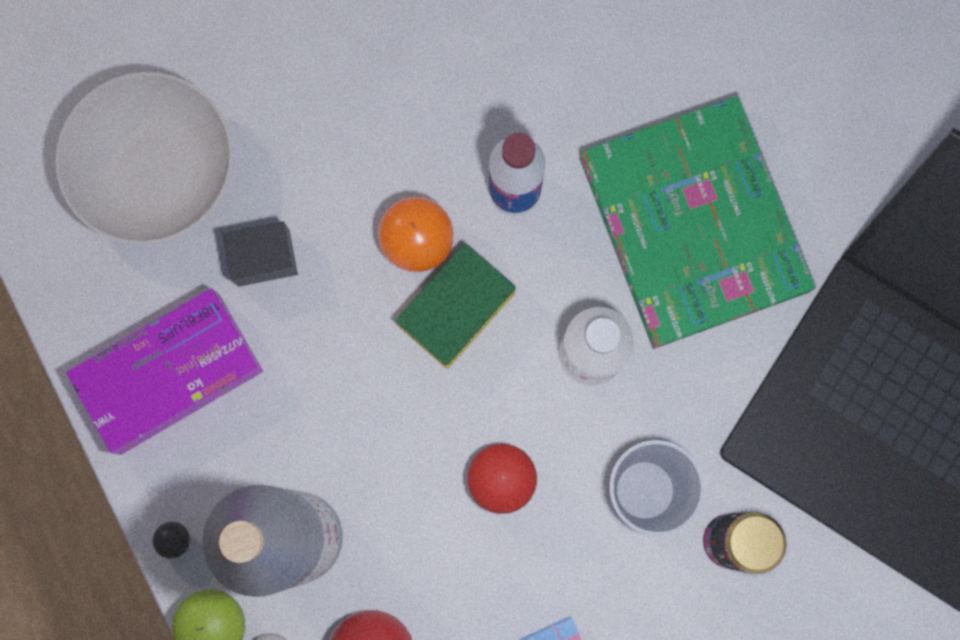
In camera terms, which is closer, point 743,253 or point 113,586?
point 743,253

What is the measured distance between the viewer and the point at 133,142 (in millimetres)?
1360

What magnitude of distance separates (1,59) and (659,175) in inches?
26.55

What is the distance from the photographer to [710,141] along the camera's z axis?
133.2 centimetres

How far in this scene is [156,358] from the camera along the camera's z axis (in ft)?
4.235

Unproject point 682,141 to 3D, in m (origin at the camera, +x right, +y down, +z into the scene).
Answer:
(0.199, -0.175, 1.332)

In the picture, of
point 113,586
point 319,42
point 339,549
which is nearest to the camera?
point 339,549

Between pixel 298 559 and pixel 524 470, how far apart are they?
27.4cm

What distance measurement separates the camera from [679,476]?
1276mm

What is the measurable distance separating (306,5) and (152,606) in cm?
105.5

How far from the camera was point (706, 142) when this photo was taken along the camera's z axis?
1.332 m

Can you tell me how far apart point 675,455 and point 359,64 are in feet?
1.657

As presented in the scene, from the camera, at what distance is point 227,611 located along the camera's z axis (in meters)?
1.244

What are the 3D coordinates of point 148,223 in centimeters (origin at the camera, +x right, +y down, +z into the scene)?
(-32.7, -9.5, 133.8)

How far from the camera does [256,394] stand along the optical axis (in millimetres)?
1327

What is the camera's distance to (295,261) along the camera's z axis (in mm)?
1341

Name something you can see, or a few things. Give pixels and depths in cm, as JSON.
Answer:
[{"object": "bottle", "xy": [516, 175], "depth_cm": 122.6}, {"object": "bowl", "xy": [144, 158], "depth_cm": 135.8}]
